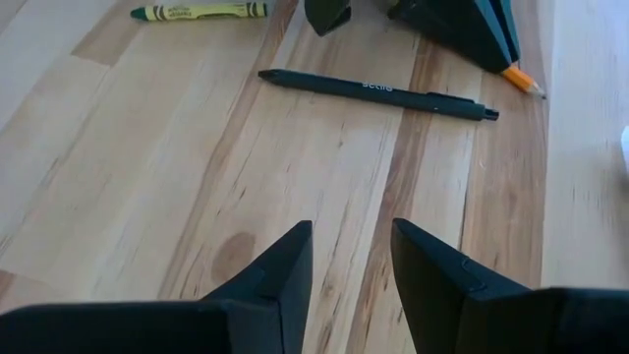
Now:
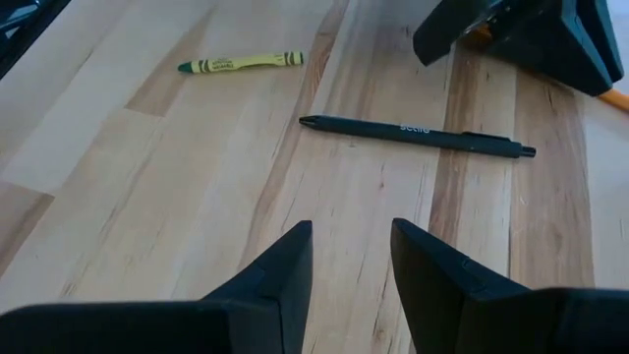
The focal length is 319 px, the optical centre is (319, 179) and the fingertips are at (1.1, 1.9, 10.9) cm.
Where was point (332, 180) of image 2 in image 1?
[290, 136]
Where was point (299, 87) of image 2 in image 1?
[261, 40]
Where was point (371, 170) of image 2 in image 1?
[332, 128]
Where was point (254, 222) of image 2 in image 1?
[206, 177]
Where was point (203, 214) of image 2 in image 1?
[153, 168]
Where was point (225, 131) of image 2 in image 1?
[180, 83]
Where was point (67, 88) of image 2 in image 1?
[3, 29]
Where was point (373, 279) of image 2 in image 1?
[325, 238]
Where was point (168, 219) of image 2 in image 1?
[115, 172]
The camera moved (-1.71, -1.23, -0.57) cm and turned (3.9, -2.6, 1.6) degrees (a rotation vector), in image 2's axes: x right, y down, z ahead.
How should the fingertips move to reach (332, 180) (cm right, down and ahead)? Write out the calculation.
Match in image 1: (290, 136)
Lens distortion: small
Corrected for the turn = (290, 136) rotated by (-3.9, 2.6, -1.6) degrees = (304, 159)
Disparity in x = 304 - 332 = -28 px
Pixels from centre = 304 - 319 = -15 px
Depth = (focal length * move right - pixels from centre * move ahead) / disparity = (319 * (-1.71) - (-15) * (-0.57)) / (-28) = (-545.49 - 8.55) / (-28) = -554.04 / (-28) = 19.8 cm
Right of the camera = (x - centre x) * depth / focal length = (332 - 319) * 19.8 / 319 = 0.8 cm
Down from the camera = (y - centre y) * depth / focal length = (180 - 179) * 19.8 / 319 = 0.1 cm
Offset = (right, down, depth) - fingertips = (0.8, 0.1, 19.8) - (1.1, 1.9, 10.9) = (-0.3, -1.8, 8.9) cm
Is that point where the fingertips would close? no
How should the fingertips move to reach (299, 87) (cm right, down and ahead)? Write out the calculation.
Match in image 1: (261, 40)
Lens distortion: small
Corrected for the turn = (261, 40) rotated by (-3.9, 2.6, -1.6) degrees = (274, 67)
Disparity in x = 274 - 299 = -25 px
Pixels from centre = 274 - 319 = -45 px
Depth = (focal length * move right - pixels from centre * move ahead) / disparity = (319 * (-1.71) - (-45) * (-0.57)) / (-25) = (-545.49 - 25.65) / (-25) = -571.14 / (-25) = 22.8 cm
Right of the camera = (x - centre x) * depth / focal length = (299 - 319) * 22.8 / 319 = -1.4 cm
Down from the camera = (y - centre y) * depth / focal length = (87 - 179) * 22.8 / 319 = -6.6 cm
Offset = (right, down, depth) - fingertips = (-1.4, -6.6, 22.8) - (1.1, 1.9, 10.9) = (-2.5, -8.5, 11.9) cm
Is that point where the fingertips would close? no
